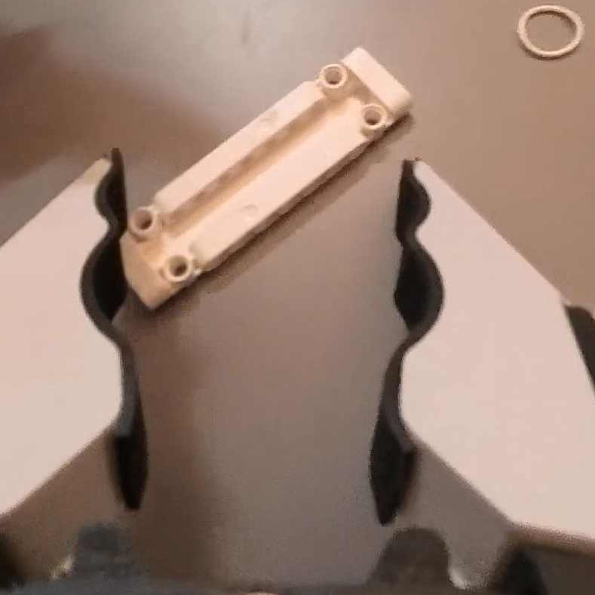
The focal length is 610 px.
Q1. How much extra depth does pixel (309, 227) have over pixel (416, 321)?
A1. 49 millimetres

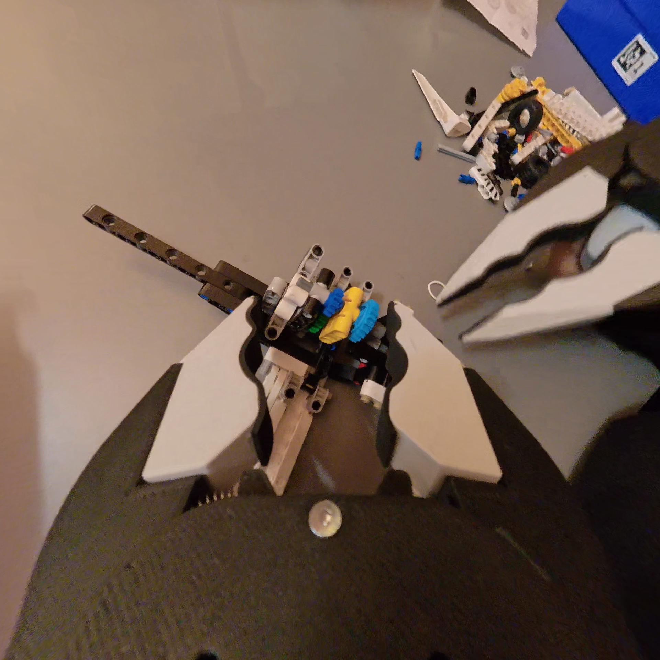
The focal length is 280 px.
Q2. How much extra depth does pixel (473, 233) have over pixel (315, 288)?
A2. 115 millimetres

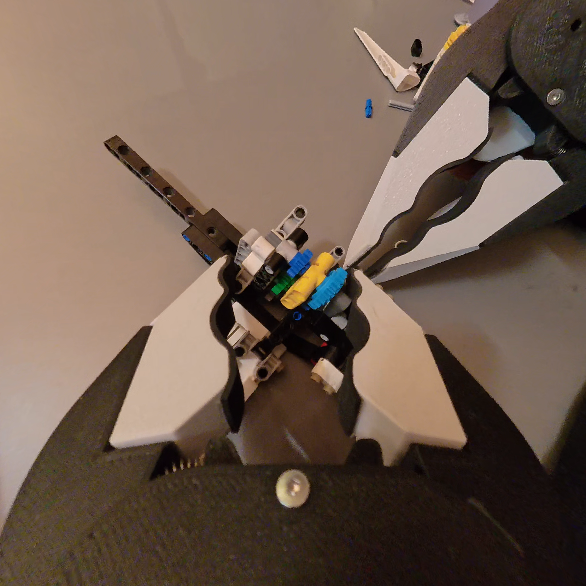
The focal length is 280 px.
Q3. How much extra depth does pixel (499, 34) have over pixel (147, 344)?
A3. 30 millimetres

